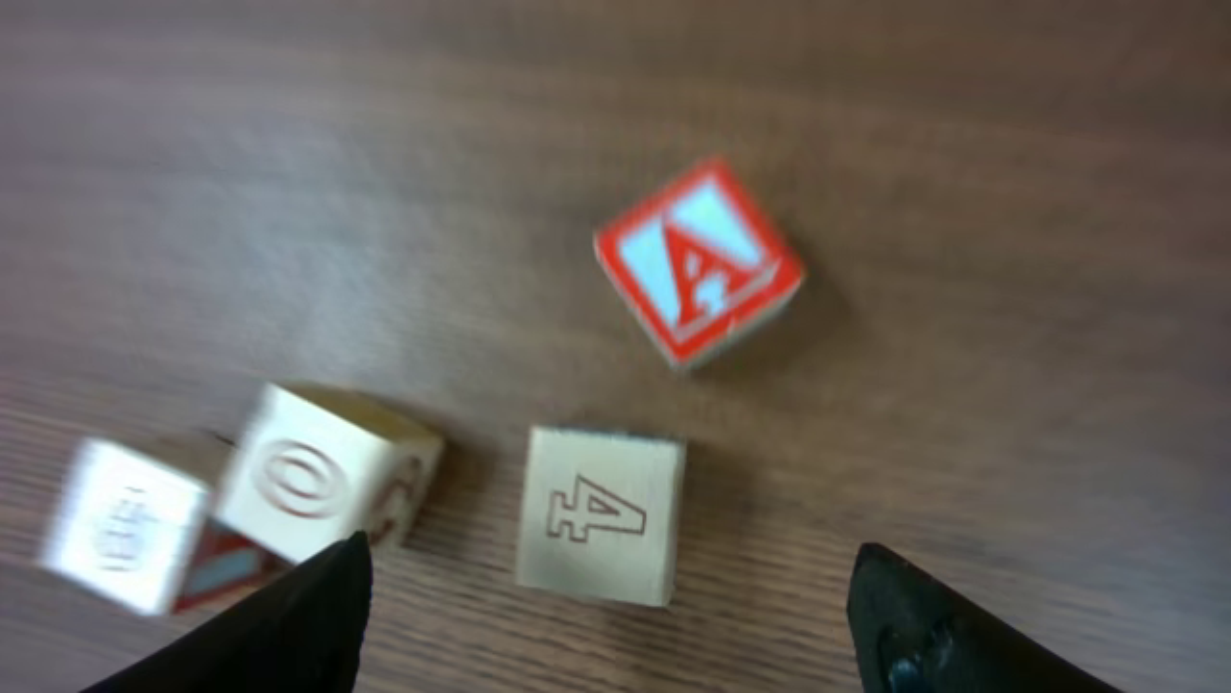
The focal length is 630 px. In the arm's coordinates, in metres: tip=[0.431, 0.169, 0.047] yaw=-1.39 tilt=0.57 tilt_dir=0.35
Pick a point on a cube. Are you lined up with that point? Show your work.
Cube: at (604, 480)
Where the gripper would land: (623, 544)
Offset right in the picture ≈ -0.003 m
Offset up in the picture ≈ 0.012 m
Picture right, in the arm's axes = (cos(yaw), sin(yaw)) = (cos(-1.39), sin(-1.39)) = (0.180, -0.984)
Picture up, in the arm's axes = (-sin(yaw), cos(yaw)) = (0.984, 0.180)
Move = offset right · picture right + offset up · picture up = -0.003 · (0.180, -0.984) + 0.012 · (0.984, 0.180) = (0.011, 0.005) m
Target = tip + move = (0.431, 0.169) + (0.011, 0.005) = (0.442, 0.174) m
Length of the move = √(0.011² + 0.005²) = 0.012 m
Lined up (within 0.02 m)? 0.012 < 0.02, so yes
